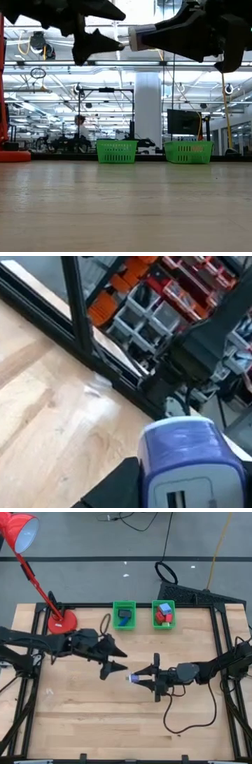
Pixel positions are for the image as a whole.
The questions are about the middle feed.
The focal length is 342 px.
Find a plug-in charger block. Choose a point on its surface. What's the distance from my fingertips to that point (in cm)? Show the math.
Where the fingertips would meet: at (189, 472), depth ≈ 10.9 cm
Plug-in charger block: at (189, 487), depth ≈ 8.7 cm
Forward = object depth - fingertip depth = 8.7 - 10.9 = -2.2 cm
Right of the fingertips ≈ -0.2 cm
Down from the fingertips ≈ 0.0 cm
Total distance = sqrt(forward^2 + right^2 + down^2) = sqrt((-2.2)^2 + (-0.2)^2 + 0.0^2) = 2.2 cm
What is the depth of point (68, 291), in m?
0.51
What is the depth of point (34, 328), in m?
0.52
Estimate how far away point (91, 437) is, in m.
0.42
